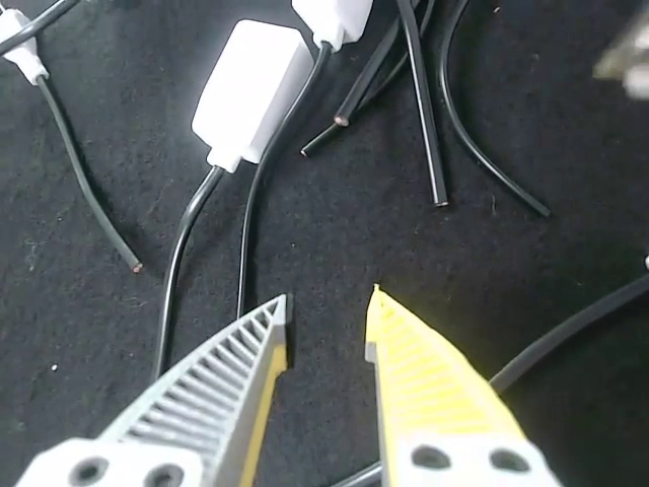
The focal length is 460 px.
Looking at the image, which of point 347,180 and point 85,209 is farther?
point 85,209

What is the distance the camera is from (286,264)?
167 millimetres

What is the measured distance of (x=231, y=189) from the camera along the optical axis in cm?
18.0

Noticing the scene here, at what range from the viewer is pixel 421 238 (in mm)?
155

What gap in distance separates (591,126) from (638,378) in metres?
0.08

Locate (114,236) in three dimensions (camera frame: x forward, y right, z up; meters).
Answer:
(0.182, -0.078, 0.000)

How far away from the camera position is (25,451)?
181mm

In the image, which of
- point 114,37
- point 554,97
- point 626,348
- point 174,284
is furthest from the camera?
point 114,37

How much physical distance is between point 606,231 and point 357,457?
103 mm

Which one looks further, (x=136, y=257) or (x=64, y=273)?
(x=64, y=273)

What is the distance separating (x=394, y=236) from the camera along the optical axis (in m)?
0.16

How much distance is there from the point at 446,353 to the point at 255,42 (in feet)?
0.42

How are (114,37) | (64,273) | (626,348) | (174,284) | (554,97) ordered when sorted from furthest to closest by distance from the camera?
(114,37)
(64,273)
(174,284)
(554,97)
(626,348)

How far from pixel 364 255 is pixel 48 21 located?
0.602ft

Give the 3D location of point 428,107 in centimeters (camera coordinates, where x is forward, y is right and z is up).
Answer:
(15.9, 4.0, 4.5)

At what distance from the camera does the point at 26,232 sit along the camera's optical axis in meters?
0.21

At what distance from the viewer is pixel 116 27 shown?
0.22m

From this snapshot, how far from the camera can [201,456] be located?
0.251ft

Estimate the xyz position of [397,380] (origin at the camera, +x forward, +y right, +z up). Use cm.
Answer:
(9.7, 1.8, -3.0)

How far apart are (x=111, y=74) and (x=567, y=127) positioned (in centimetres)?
19.0

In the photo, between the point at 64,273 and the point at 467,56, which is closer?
the point at 467,56

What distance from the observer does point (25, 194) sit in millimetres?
212

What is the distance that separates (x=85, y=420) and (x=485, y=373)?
0.15 m
